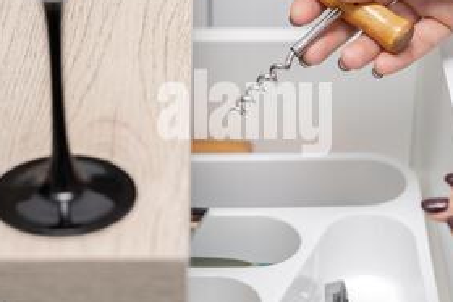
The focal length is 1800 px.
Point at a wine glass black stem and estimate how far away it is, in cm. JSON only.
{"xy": [60, 142], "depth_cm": 79.2}
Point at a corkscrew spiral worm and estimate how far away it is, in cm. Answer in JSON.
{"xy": [287, 63], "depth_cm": 100.6}
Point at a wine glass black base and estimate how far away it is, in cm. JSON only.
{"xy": [60, 210], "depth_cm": 80.0}
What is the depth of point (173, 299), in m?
0.798
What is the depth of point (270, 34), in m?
1.064
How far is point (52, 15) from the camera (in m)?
0.769
